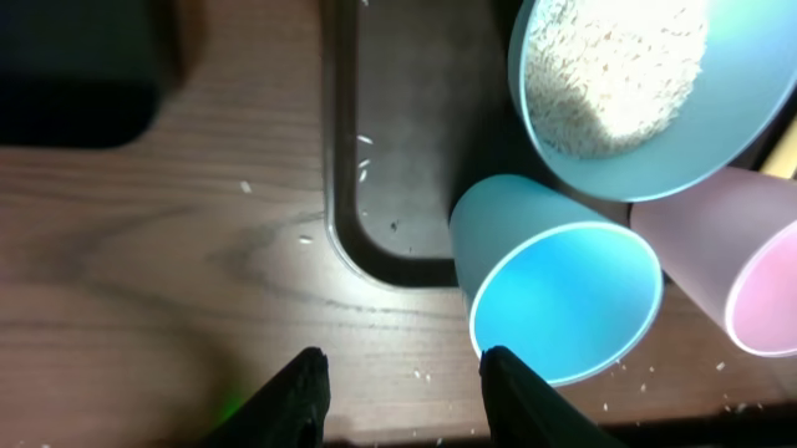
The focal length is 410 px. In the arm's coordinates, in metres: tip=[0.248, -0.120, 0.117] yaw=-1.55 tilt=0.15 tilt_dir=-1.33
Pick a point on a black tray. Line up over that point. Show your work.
Black tray: pixel (416, 91)
Going straight down, the gripper lands at: (364, 188)
Gap right in the picture ≈ 0.026 m
Gap up in the picture ≈ 0.048 m
Picture right, in the arm's axes = (cos(yaw), sin(yaw)) = (cos(-1.55), sin(-1.55)) = (0.021, -1.000)
Picture up, in the arm's axes = (-sin(yaw), cos(yaw)) = (1.000, 0.021)
Move = gap right * picture right + gap up * picture up = 0.026 * (0.021, -1.000) + 0.048 * (1.000, 0.021) = (0.049, -0.025) m
New position = tip + move = (0.248, -0.120) + (0.049, -0.025) = (0.297, -0.145) m
Length of the move = sqrt(0.049^2 + (-0.025)^2) = 0.055 m
Already lined up (within 0.02 m)? 0.055 >= 0.02, so no
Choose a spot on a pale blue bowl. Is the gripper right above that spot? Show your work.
Pale blue bowl: pixel (745, 81)
Going straight down, the gripper lands at: (364, 188)
Gap right in the picture ≈ 0.166 m
Gap up in the picture ≈ 0.057 m
Picture right, in the arm's axes = (cos(yaw), sin(yaw)) = (cos(-1.55), sin(-1.55)) = (0.021, -1.000)
Picture up, in the arm's axes = (-sin(yaw), cos(yaw)) = (1.000, 0.021)
Move = gap right * picture right + gap up * picture up = 0.166 * (0.021, -1.000) + 0.057 * (1.000, 0.021) = (0.060, -0.165) m
New position = tip + move = (0.248, -0.120) + (0.060, -0.165) = (0.308, -0.285) m
Length of the move = sqrt(0.060^2 + (-0.165)^2) = 0.176 m
Lined up (within 0.02 m)? 0.176 >= 0.02, so no
